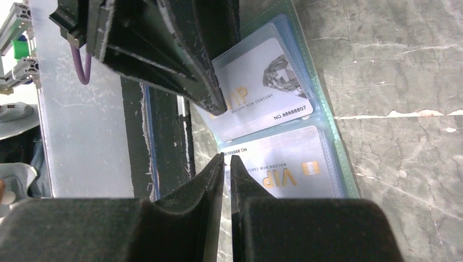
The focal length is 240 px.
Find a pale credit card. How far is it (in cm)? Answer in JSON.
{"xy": [264, 95], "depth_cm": 16.4}
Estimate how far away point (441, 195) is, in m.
0.122
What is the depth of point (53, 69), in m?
0.476
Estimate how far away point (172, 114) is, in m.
0.254
